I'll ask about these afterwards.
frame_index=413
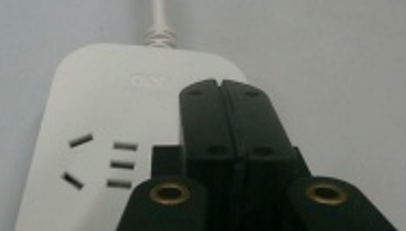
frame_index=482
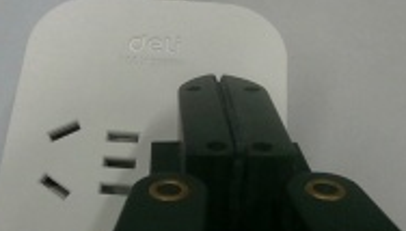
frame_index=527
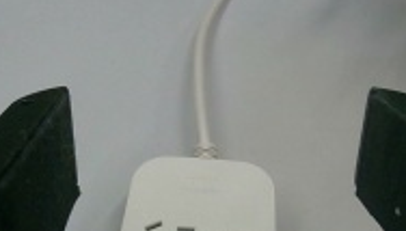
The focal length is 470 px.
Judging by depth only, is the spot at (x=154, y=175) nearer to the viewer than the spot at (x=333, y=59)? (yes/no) yes
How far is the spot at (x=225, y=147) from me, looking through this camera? around 27.6 cm
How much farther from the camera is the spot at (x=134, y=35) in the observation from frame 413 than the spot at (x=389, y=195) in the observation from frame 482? 7.2 cm
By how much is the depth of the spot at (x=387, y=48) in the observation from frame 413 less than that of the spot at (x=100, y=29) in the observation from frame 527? 13.9 cm
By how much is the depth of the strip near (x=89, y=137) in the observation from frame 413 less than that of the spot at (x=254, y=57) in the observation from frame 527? 18.0 cm
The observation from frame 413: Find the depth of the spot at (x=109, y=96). around 16.0 cm
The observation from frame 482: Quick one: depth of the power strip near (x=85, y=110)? around 11.7 cm
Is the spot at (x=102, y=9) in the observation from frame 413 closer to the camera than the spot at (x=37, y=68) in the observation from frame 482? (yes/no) no
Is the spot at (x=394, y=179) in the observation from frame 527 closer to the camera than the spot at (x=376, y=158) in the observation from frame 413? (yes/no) yes
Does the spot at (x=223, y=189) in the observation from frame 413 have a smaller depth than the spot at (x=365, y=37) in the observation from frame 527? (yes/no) yes
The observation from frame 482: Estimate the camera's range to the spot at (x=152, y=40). around 12.4 cm
